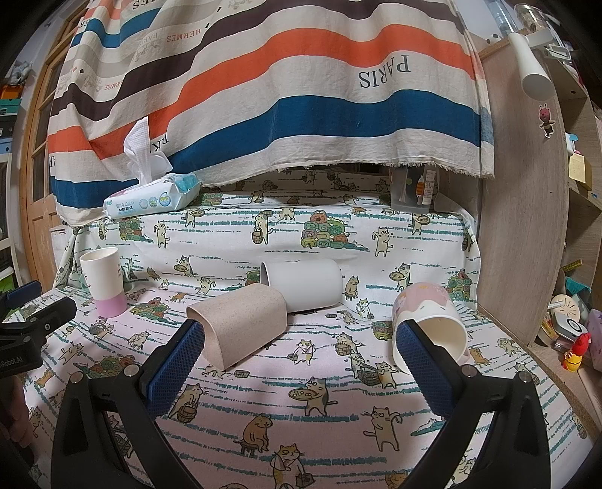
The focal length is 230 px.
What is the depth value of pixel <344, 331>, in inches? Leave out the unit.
11.5

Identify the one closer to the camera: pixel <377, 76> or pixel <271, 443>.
pixel <271, 443>

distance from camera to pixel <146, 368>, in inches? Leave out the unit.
2.5

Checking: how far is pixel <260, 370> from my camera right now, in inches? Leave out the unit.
8.8

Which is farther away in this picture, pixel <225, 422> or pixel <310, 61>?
pixel <310, 61>

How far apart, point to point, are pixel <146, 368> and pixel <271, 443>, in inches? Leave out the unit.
5.3

